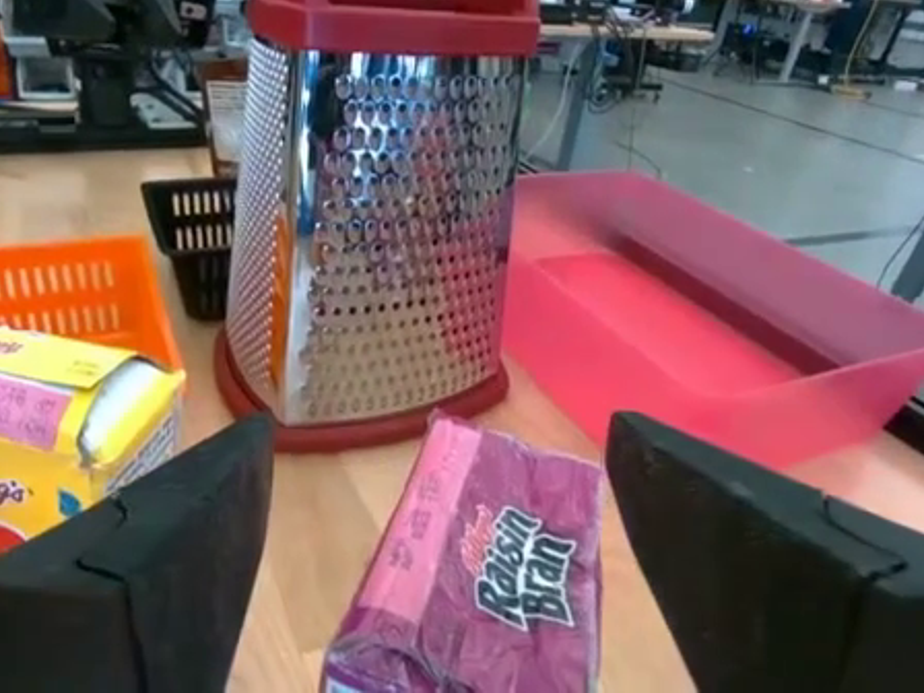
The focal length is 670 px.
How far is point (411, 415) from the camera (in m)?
0.332
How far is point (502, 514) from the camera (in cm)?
12.7
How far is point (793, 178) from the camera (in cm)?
354.2
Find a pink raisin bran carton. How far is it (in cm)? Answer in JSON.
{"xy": [475, 617], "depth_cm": 10.8}
